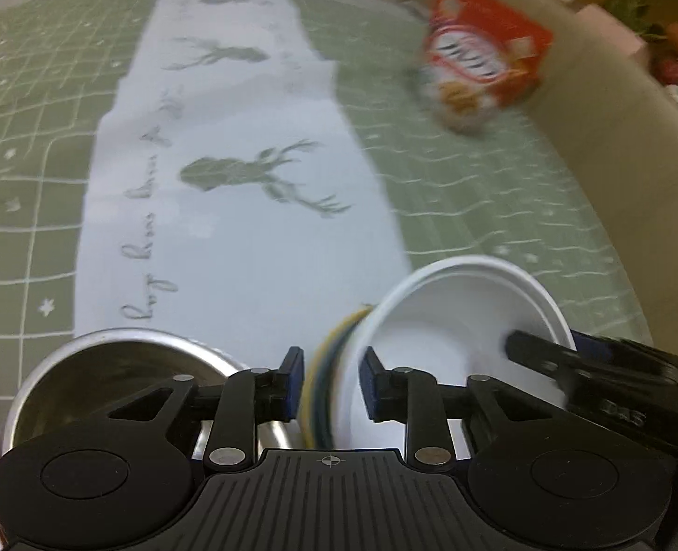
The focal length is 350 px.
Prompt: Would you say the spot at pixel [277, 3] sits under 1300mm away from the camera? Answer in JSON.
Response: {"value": true}

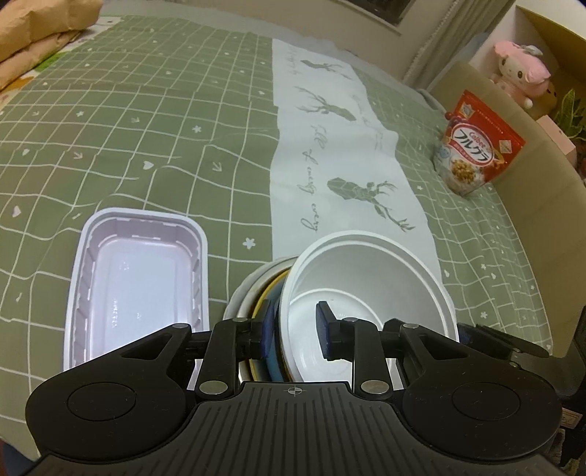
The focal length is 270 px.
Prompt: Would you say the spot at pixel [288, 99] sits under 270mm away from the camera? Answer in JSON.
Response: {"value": false}

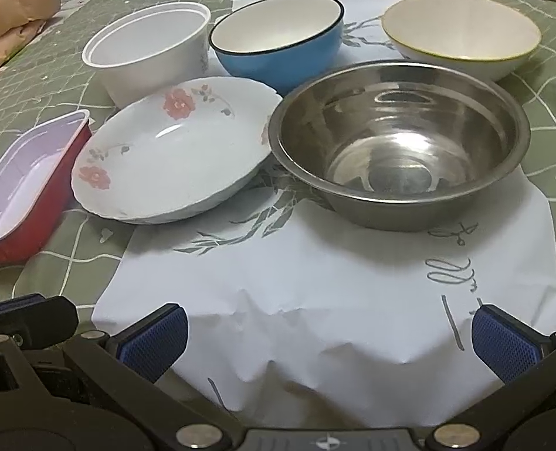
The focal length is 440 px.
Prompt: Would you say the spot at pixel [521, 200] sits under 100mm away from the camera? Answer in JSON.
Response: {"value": false}

